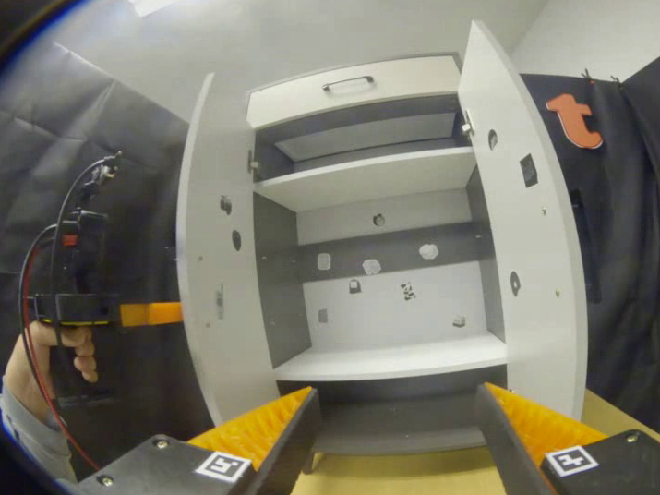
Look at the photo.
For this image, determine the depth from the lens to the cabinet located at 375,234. 82.9 centimeters.
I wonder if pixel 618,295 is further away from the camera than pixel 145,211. Nope.
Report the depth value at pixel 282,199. 74.4 centimeters.
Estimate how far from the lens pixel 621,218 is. 60.9 centimeters.
